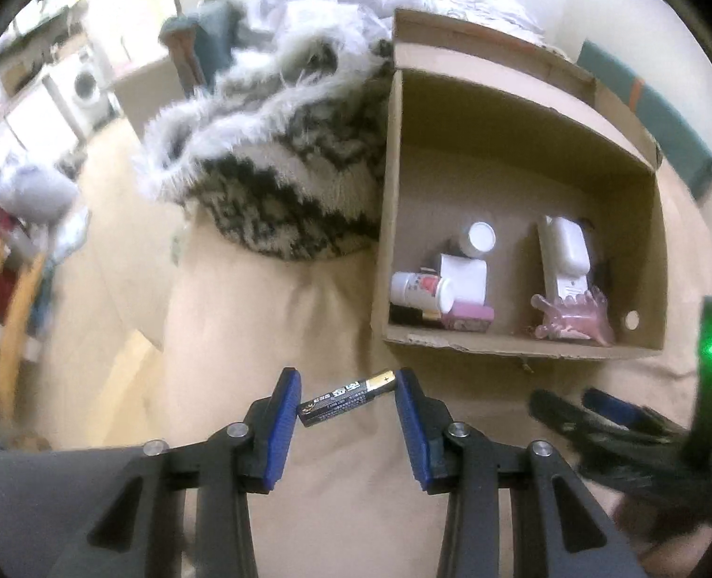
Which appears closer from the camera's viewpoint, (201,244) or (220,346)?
(220,346)

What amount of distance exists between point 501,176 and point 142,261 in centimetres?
102.7

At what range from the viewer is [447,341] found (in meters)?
0.16

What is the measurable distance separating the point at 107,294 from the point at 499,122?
1.13m

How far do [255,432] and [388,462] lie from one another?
15.0 centimetres

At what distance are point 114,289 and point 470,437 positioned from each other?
109.6cm

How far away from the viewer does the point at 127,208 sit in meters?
0.91

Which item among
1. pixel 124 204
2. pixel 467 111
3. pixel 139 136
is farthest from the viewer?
pixel 124 204

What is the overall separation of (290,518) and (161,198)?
0.32 m

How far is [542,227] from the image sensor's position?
237 millimetres

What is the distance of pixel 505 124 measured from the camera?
18.7 cm

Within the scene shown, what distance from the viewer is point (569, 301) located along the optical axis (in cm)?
20.4

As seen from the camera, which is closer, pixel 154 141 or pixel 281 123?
pixel 281 123

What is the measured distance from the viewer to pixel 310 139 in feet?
0.69

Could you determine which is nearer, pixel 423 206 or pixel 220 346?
pixel 220 346

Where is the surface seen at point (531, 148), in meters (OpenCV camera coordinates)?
(0.163, -0.131, 0.210)

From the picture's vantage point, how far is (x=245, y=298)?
9.57 inches

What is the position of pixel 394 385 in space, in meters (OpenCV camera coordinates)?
(0.015, 0.037, 0.107)

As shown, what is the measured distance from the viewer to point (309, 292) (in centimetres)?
24.5

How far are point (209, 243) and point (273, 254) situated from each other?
7.7cm

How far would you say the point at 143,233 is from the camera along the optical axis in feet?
2.77

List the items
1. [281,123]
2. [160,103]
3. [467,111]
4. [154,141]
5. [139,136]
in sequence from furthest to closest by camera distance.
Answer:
[139,136], [160,103], [154,141], [281,123], [467,111]

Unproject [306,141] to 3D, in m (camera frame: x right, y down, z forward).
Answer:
(-0.039, -0.120, 0.213)
